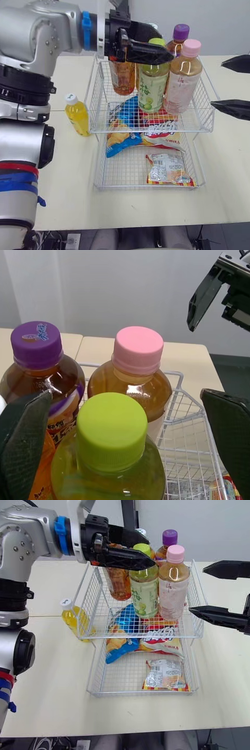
The distance between the lens and the green cap located at (x=111, y=430) is 7.8 cm.
The distance between the lens and pixel (x=22, y=383) is 13.6 cm.
The distance between the lens and pixel (x=142, y=436) is 7.9 cm.
The distance between the lens and pixel (x=79, y=393) is 15.3 cm.
The distance between the lens and pixel (x=246, y=442) is 7.3 cm.
